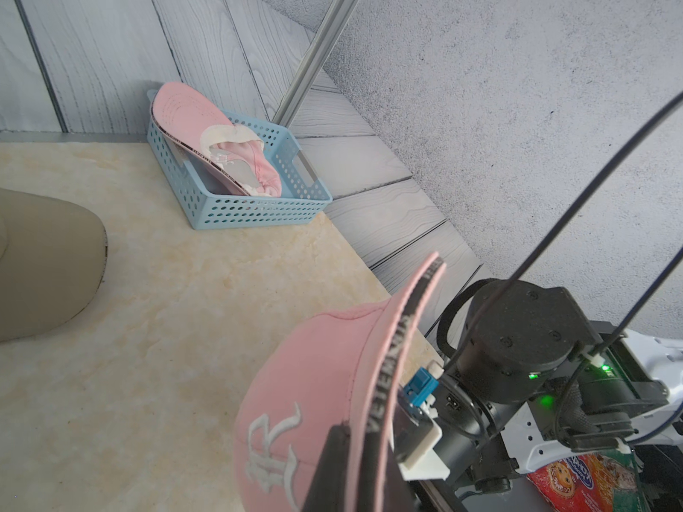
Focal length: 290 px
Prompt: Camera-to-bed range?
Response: There isn't a bed in this view.

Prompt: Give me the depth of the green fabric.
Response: I don't see any green fabric in this image.

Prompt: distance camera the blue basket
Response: Along the camera's viewing axis, the blue basket is 50.0 cm out.

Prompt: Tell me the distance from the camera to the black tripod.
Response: I'd need a view that shows the black tripod, and this one doesn't.

